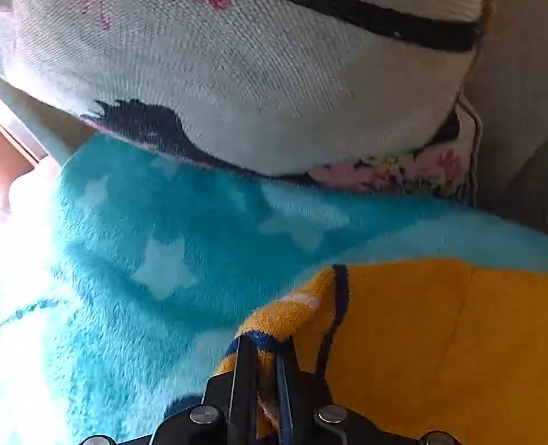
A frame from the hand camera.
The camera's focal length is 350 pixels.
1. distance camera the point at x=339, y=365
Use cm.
13.3 centimeters
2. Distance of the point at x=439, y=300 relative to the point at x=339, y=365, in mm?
54 millimeters
